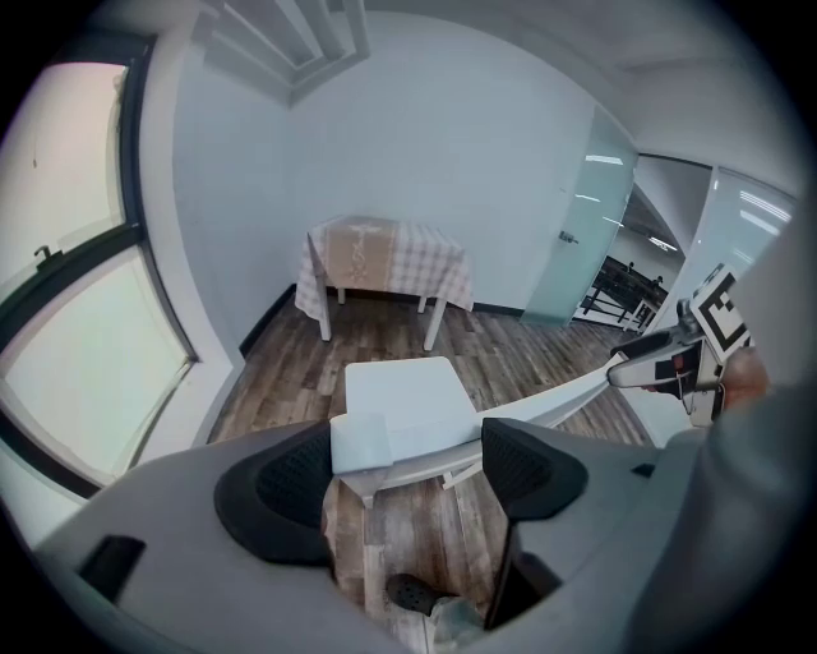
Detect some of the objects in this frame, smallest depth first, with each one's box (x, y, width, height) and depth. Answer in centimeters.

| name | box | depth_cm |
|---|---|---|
| checkered tablecloth | [295, 216, 179, 103] | 89.3 |
| white table | [319, 278, 128, 73] | 115.9 |

